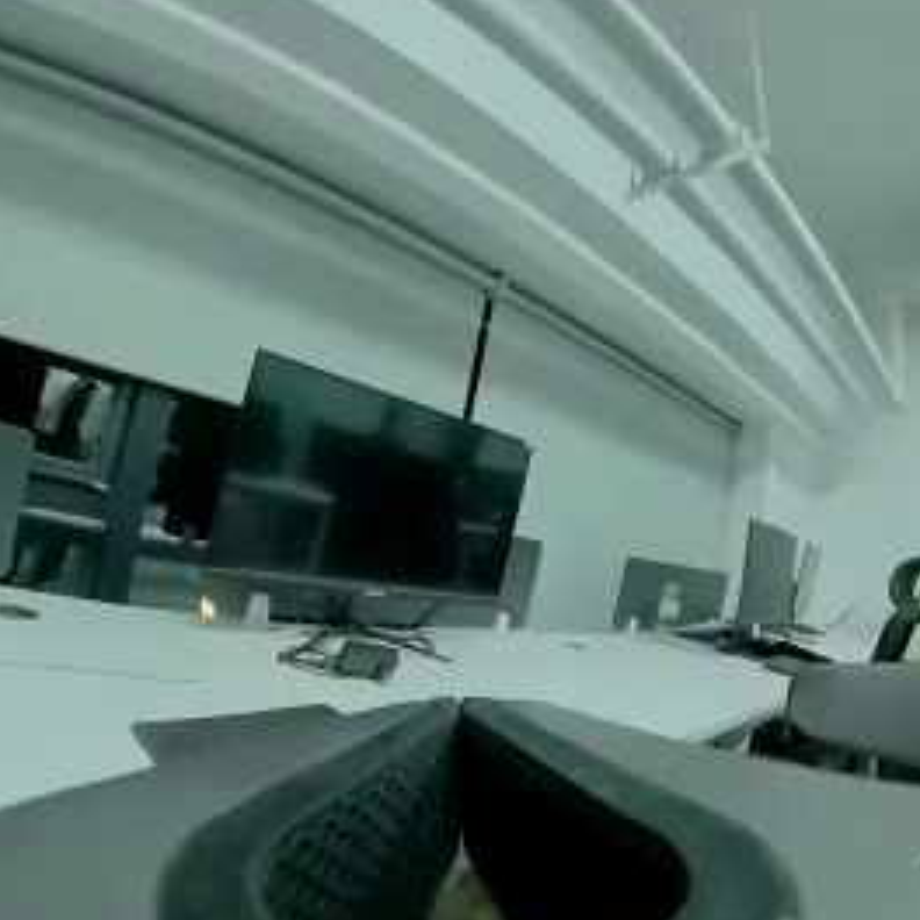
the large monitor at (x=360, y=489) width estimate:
34.3 cm
